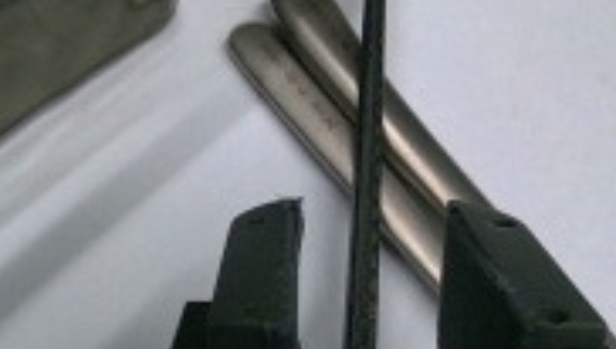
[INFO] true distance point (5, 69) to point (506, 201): 0.103 m.
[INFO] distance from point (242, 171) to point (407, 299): 0.043 m.
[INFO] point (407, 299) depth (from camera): 0.136 m.
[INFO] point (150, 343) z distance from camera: 0.126 m.
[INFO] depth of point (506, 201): 0.155 m.
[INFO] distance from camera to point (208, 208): 0.145 m.
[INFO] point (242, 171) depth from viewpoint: 0.152 m.
